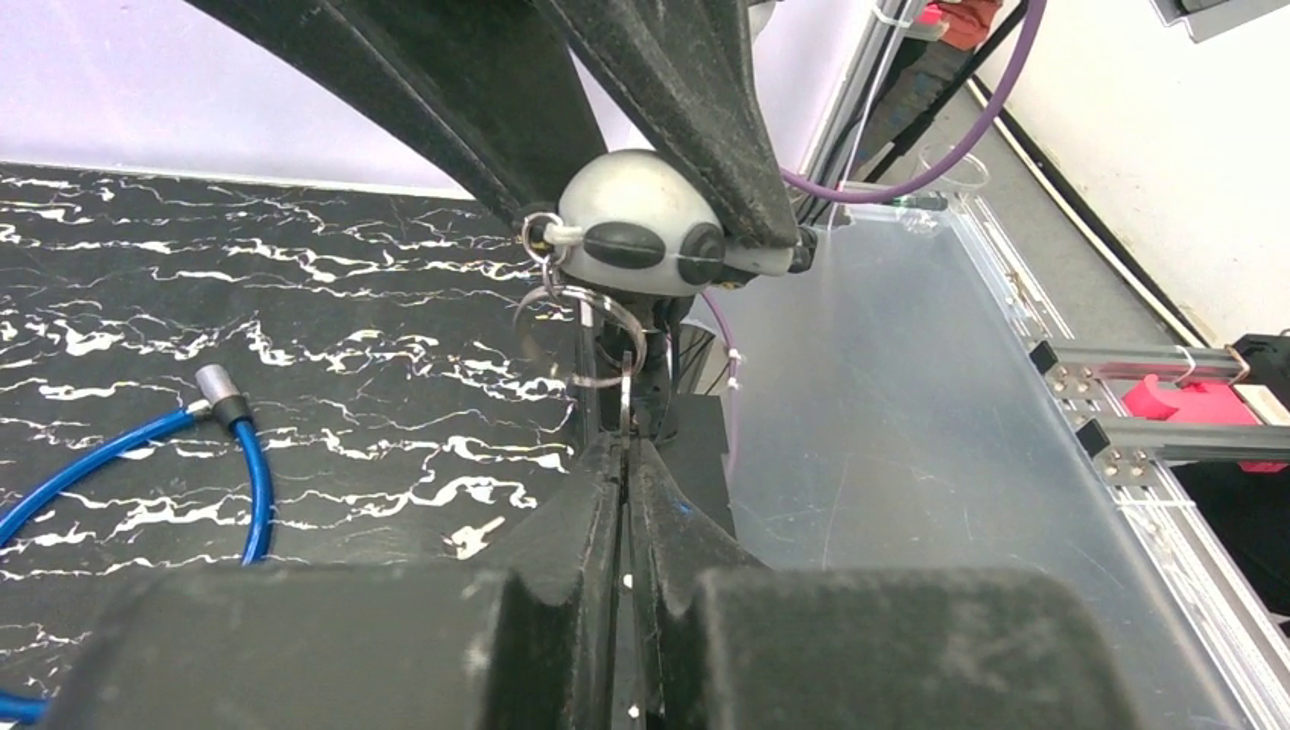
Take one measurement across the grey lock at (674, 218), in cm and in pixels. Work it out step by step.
Physical size ~ 1.8 cm
Edge pixels: (674, 169), (674, 295)
Size in the image = 295 - 169 = 126 px
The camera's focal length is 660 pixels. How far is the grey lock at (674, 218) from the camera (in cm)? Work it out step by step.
Distance from the camera = focal length * physical size / size in the image = 660 * 1.8 / 126 = 9.4 cm
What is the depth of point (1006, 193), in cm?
253.3
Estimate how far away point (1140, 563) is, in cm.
58.7
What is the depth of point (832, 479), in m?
0.585
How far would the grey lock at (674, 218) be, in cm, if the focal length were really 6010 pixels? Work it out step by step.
Distance from the camera = focal length * physical size / size in the image = 6010 * 1.8 / 126 = 85.9 cm
